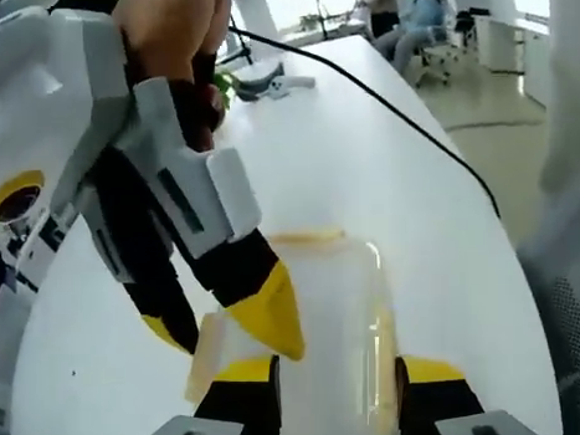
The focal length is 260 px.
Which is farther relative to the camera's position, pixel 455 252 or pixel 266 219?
pixel 266 219

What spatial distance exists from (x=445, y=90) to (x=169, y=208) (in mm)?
3001

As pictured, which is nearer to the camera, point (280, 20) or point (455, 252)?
point (455, 252)

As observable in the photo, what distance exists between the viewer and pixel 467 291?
173 millimetres

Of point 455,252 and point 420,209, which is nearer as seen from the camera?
point 455,252

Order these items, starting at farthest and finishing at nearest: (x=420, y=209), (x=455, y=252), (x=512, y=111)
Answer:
1. (x=512, y=111)
2. (x=420, y=209)
3. (x=455, y=252)

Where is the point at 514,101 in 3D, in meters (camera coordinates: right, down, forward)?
(2.153, -1.248, 1.721)

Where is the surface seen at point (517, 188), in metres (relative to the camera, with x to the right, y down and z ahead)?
(1.326, -0.207, 1.128)

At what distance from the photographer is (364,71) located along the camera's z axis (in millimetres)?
658

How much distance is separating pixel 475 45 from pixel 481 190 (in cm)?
397.7

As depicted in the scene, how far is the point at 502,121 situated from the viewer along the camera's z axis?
5.166ft

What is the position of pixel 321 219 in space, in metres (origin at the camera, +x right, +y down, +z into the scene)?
(0.034, 0.002, 0.292)

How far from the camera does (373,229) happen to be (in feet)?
0.841

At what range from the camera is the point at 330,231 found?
27.2 centimetres

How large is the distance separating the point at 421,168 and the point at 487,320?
20.2 cm

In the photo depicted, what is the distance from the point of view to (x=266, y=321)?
4.12 inches

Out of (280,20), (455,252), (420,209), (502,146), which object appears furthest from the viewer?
(280,20)

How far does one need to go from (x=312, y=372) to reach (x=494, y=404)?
0.465 feet

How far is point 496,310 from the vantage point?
0.493ft

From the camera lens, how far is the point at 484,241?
7.67 inches

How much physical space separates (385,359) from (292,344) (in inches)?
3.71

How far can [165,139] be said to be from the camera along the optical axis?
7.8 centimetres

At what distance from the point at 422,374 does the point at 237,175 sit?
0.096m
